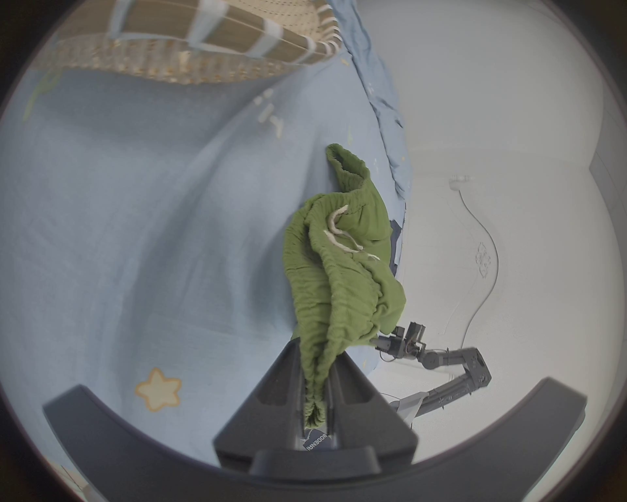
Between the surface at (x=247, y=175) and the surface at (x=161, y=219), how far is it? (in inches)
~2.9 inches

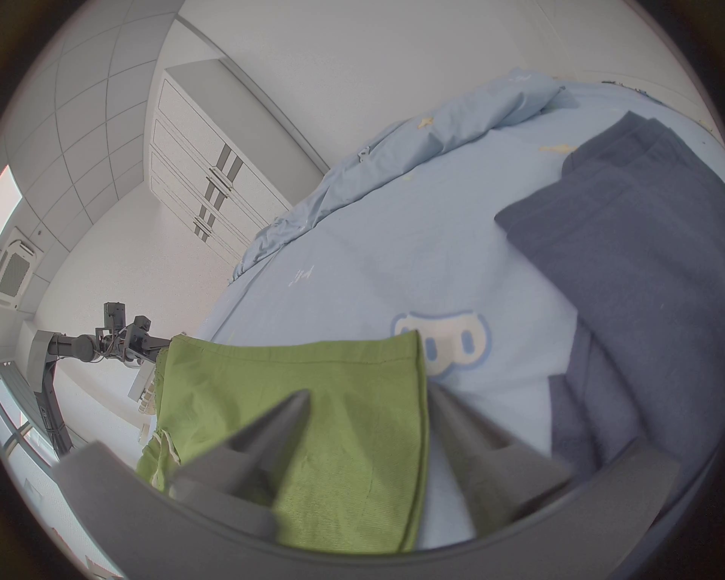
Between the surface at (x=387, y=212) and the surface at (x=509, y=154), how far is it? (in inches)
~6.4 inches

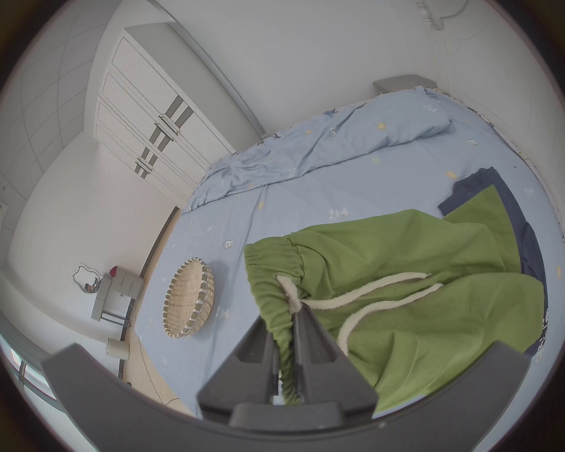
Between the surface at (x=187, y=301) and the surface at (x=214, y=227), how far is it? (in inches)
~13.7 inches

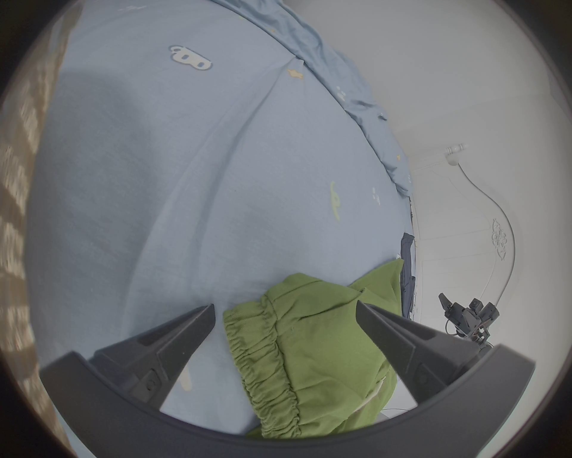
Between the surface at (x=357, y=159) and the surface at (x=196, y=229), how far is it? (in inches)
~12.6 inches

